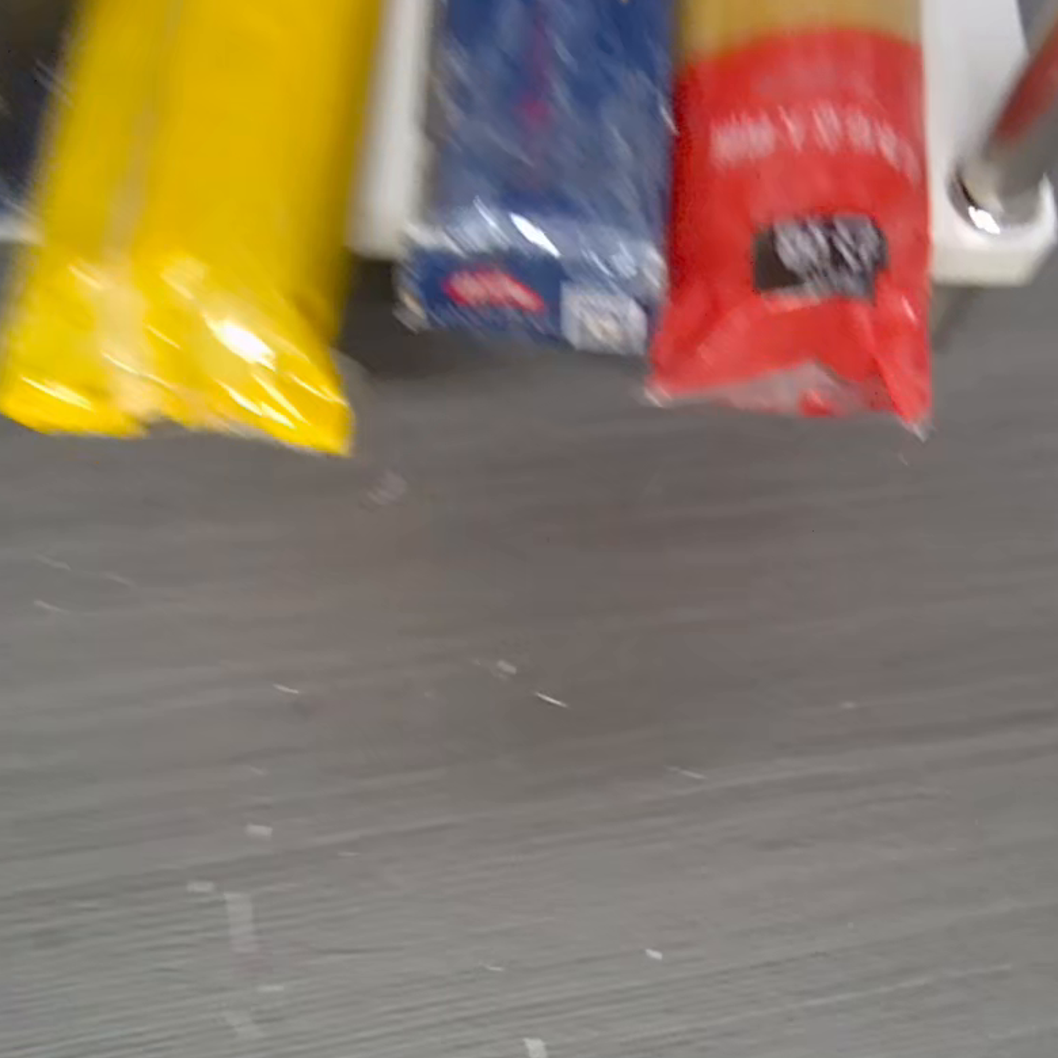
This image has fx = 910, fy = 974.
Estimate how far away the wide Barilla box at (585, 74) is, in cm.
23.8
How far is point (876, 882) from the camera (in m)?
0.291
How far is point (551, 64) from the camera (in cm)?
23.5
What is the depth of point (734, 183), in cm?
24.2
